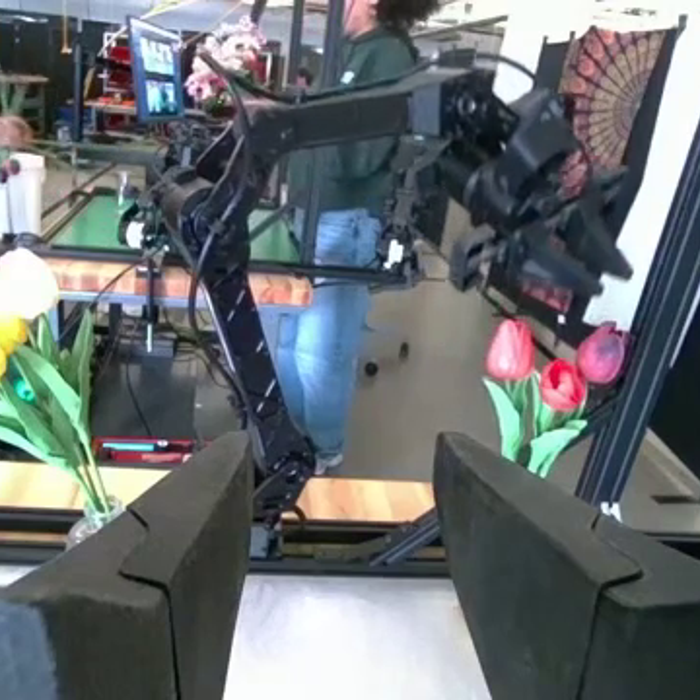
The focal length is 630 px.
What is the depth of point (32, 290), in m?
0.438
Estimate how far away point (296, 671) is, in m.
0.564
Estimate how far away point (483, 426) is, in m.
2.877
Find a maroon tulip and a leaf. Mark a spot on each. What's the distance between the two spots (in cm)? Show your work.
Maroon tulip: pixel (512, 358), depth ≈ 49.5 cm
Leaf: pixel (516, 438), depth ≈ 54.1 cm
Gap in the image plane ≈ 7.2 cm
Depth gap = 54.1 − 49.5 = 4.6 cm
Straight-line distance = √(gap in the image plane² + depth gap²) = √(7.2² + 4.6²) = 8.5 cm
